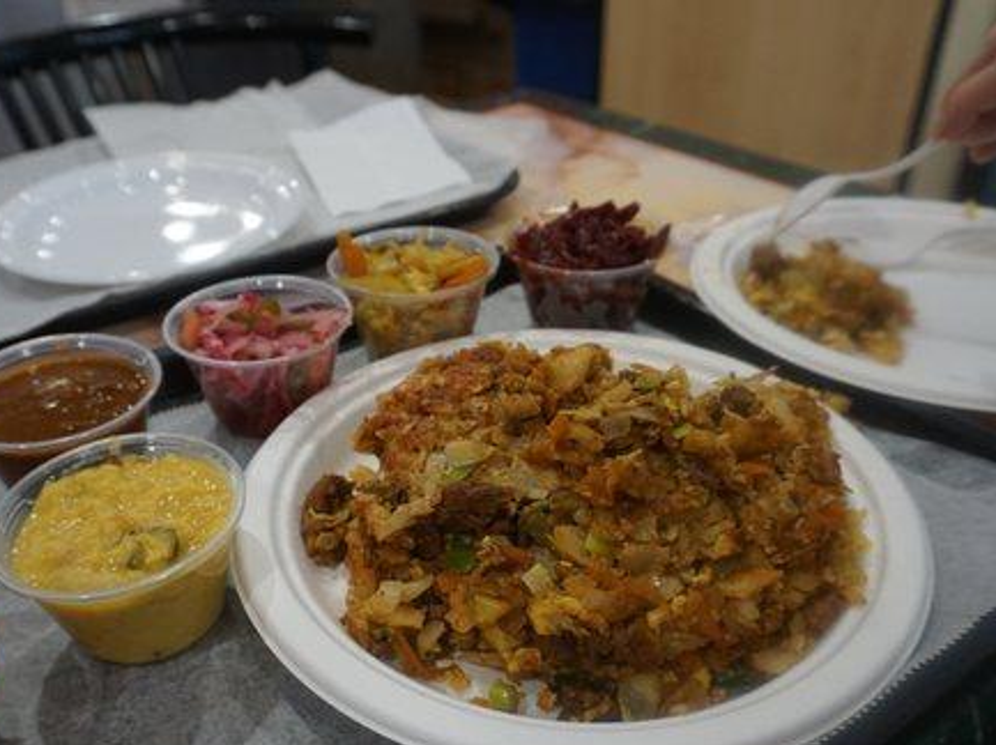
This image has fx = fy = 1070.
Q1. Work out how far the clear plastic cup at pixel (143, 601) is from the plate of chopped food at pixel (580, 557).
A1. 5.4 inches

Q2. Could a parallel gripper set to 5 inches close around the clear plastic cup at pixel (143, 601)? Yes or no?
A2. Yes

Q3. Along the viewing direction, how far away is the paper napkin on counter at pixel (376, 157)?
A3. 24.5 inches

